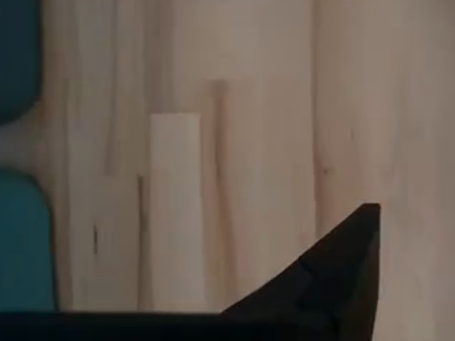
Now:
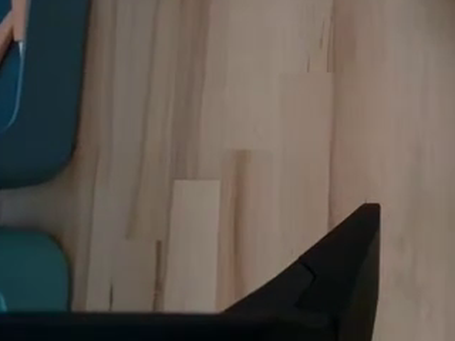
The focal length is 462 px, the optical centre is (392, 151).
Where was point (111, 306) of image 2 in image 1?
[96, 247]
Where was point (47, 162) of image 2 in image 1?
[12, 98]
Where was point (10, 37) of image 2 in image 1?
out of view
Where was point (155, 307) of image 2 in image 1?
[142, 243]
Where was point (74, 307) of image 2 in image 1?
[58, 248]
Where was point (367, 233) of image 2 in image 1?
on the gripper
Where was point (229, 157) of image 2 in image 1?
[206, 88]
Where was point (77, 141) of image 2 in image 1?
[43, 76]
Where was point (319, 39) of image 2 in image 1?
out of view
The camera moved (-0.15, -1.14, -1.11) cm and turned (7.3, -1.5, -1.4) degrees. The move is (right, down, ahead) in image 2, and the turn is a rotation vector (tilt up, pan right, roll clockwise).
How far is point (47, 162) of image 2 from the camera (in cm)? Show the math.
In image 1: (12, 98)
Lens distortion: too large to triangulate
Depth by eye ~ 36.7 cm
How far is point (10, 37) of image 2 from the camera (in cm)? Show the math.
In image 1: out of view, so can't triangulate
Depth by eye ~ 40.7 cm
